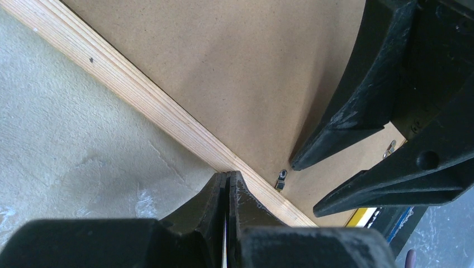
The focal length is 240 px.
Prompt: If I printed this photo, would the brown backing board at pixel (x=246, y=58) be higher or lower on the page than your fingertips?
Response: higher

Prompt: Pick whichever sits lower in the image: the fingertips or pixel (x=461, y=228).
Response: pixel (x=461, y=228)

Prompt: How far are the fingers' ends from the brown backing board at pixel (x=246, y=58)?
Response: 7.4 centimetres

